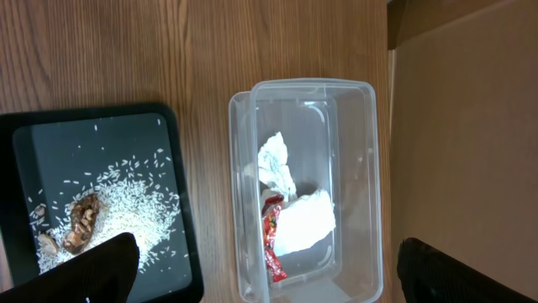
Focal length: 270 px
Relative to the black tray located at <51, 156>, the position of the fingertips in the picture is lower.
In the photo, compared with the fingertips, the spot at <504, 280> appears lower.
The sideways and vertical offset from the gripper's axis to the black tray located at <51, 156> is 10.1 in to the left and 2.8 in down.
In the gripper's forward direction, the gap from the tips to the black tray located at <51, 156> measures 8.4 in.
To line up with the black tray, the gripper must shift left.
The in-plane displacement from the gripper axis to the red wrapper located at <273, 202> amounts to 0.2 in to the right and 6.2 in down.
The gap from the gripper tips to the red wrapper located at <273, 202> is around 11.3 in.
